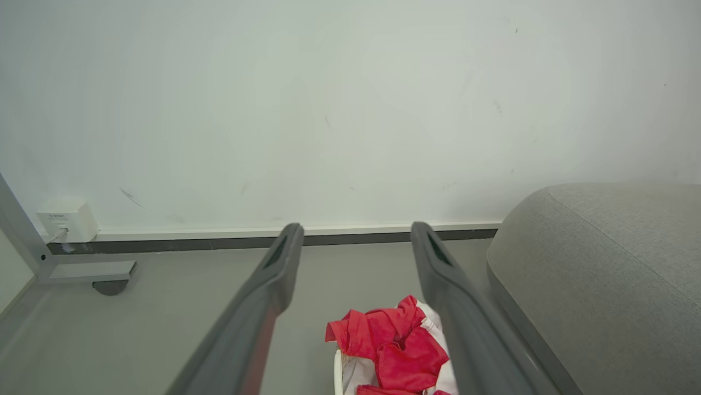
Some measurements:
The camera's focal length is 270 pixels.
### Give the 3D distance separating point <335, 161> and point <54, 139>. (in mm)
612 millimeters

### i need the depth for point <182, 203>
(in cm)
67.1 centimeters

